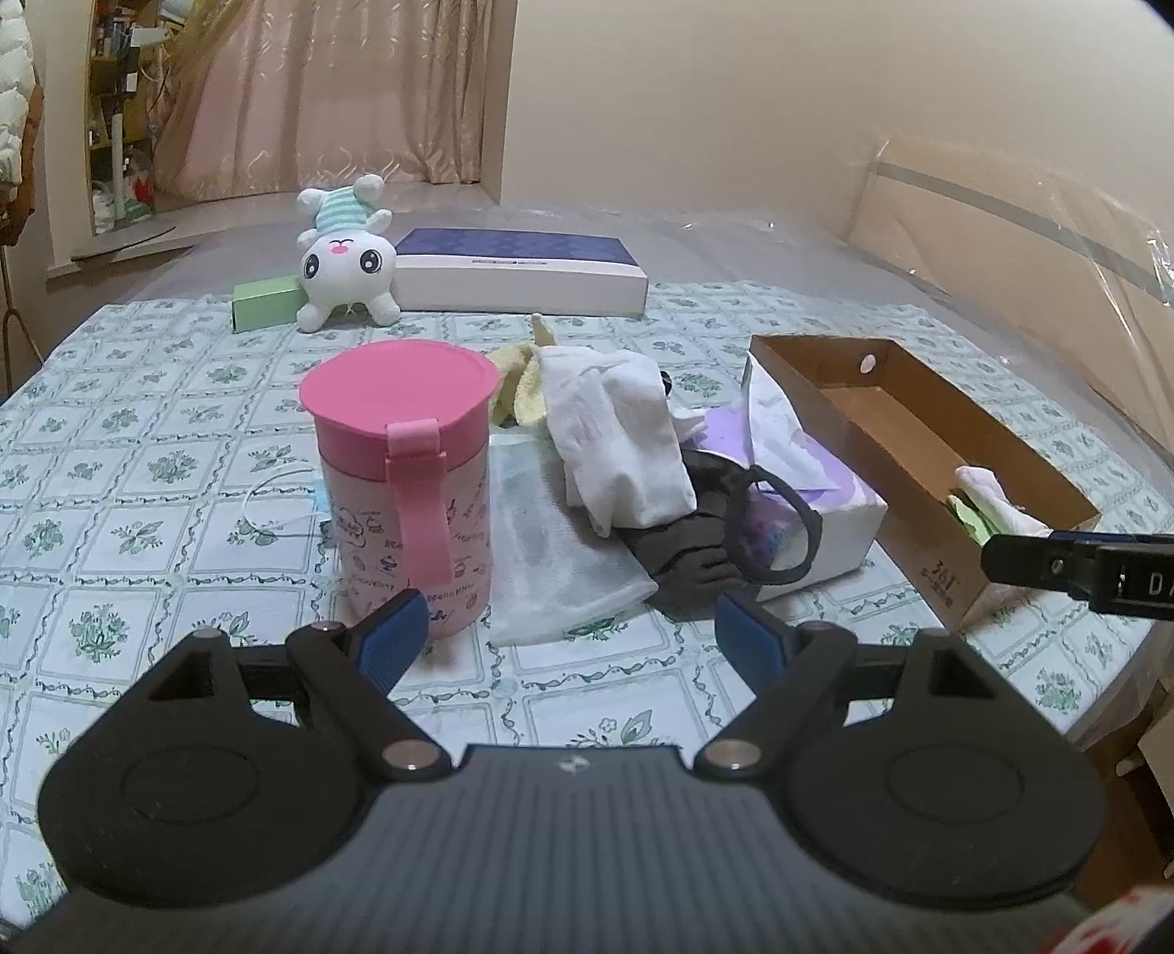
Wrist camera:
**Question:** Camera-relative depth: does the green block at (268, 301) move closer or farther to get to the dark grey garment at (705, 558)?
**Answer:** closer

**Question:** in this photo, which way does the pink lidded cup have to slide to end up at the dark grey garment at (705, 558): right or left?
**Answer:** right

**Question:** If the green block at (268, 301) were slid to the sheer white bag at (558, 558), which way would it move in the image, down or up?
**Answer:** down

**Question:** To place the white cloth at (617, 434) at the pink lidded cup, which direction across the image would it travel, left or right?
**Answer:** left

